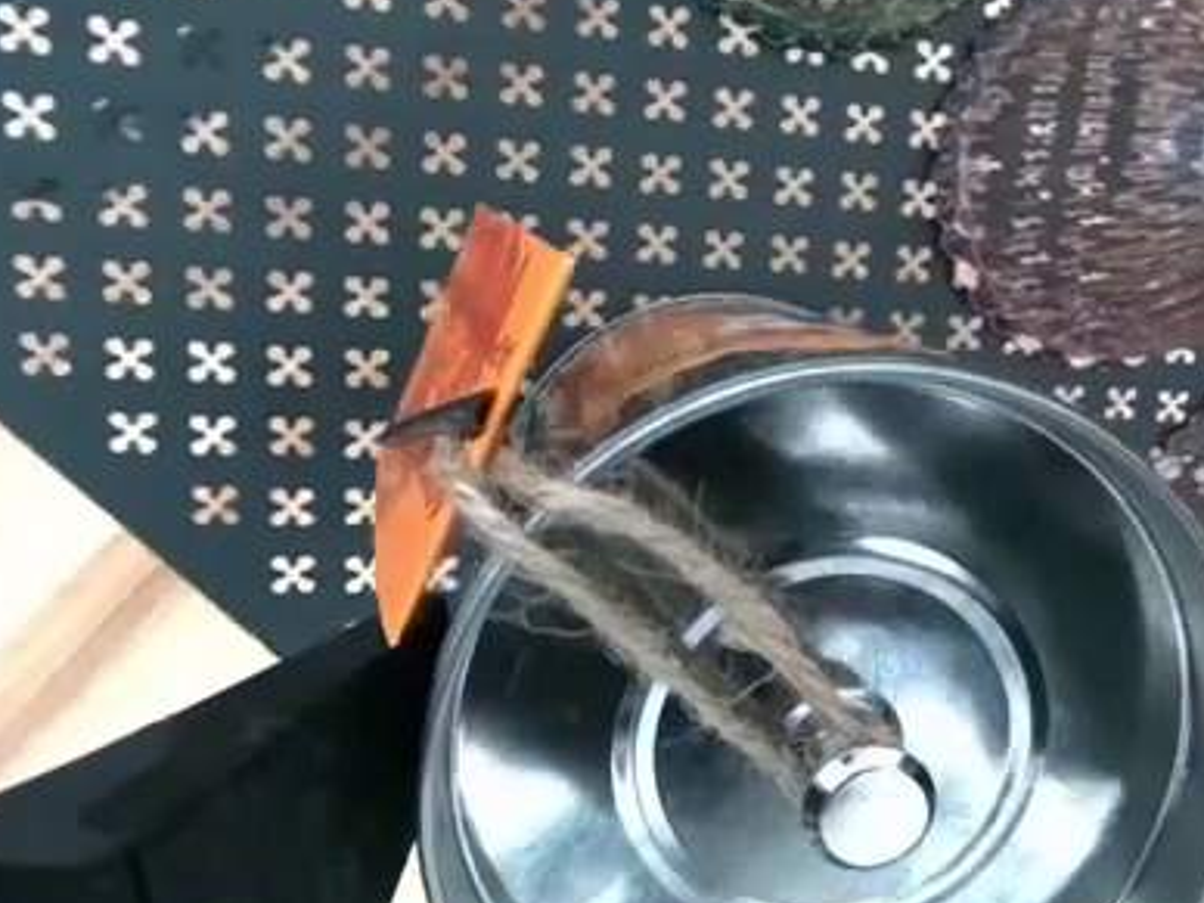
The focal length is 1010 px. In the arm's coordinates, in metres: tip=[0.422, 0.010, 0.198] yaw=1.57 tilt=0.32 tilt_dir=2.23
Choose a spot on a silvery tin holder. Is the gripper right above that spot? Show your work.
Silvery tin holder: pixel (982, 553)
Going straight down, the gripper lands at: (824, 647)
Gap right in the picture ~ 0.009 m
Gap up in the picture ~ 0.014 m
Picture right, in the arm's axes = (cos(yaw), sin(yaw)) = (cos(1.57), sin(1.57)) = (0.001, 1.000)
Picture up, in the arm's axes = (-sin(yaw), cos(yaw)) = (-1.000, 0.001)
Move = gap right * picture right + gap up * picture up = 0.009 * (0.001, 1.000) + 0.014 * (-1.000, 0.001) = (-0.014, 0.009) m
New position = tip + move = (0.422, 0.010) + (-0.014, 0.009) = (0.408, 0.019) m
Length of the move = sqrt((-0.014)**2 + 0.009**2) = 0.017 m
Lined up (within 0.02 m)? 0.017 < 0.02, so yes
